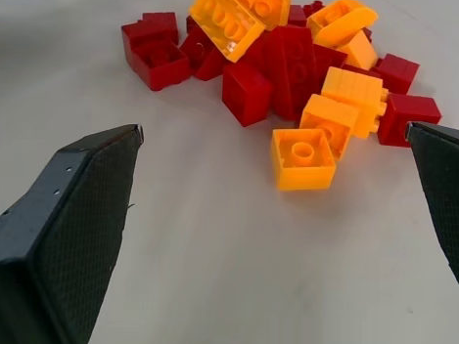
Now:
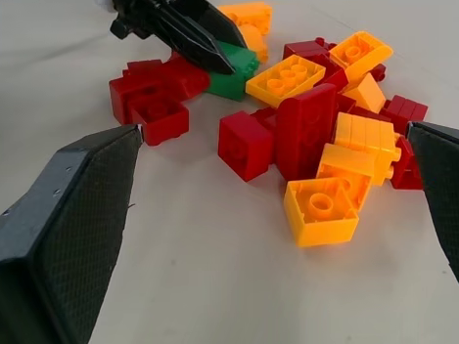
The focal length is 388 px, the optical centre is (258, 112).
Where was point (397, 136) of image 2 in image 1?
[385, 92]
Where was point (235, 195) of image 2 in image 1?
[226, 140]
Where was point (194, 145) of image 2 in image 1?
[194, 92]
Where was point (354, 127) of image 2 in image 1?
[342, 81]
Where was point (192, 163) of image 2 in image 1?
[190, 109]
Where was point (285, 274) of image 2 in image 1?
[263, 210]
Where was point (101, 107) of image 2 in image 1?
[111, 53]
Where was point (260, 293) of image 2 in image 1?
[238, 224]
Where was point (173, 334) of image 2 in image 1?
[158, 251]
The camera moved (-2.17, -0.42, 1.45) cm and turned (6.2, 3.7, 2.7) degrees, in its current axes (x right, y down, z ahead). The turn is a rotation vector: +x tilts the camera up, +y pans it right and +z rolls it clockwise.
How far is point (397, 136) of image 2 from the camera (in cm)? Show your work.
Same point in image 1: (385, 92)
Lens distortion: small
Corrected for the turn = (385, 92) rotated by (-6.2, -3.7, -2.7) degrees = (358, 129)
Disparity in x = 358 − 397 = -39 px
Pixels from centre = 358 − 258 = 100 px
Depth = (focal length × move right − pixels from centre × move ahead) ÷ disparity = (388 × (-2.17) − 100 × 1.45) ÷ (-39) = (-841.96 − 145) ÷ (-39) = -986.96 ÷ (-39) = 25.3 cm
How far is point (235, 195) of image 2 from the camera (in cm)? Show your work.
Same point in image 1: (226, 140)
Lens distortion: small
Corrected for the turn = (226, 140) rotated by (-6.2, -3.7, -2.7) degrees = (202, 185)
Disparity in x = 202 − 235 = -33 px
Pixels from centre = 202 − 258 = -56 px
Depth = (focal length × move right − pixels from centre × move ahead) ÷ disparity = (388 × (-2.17) − (-56) × 1.45) ÷ (-33) = (-841.96 − (-81.2)) ÷ (-33) = -760.76 ÷ (-33) = 23.1 cm
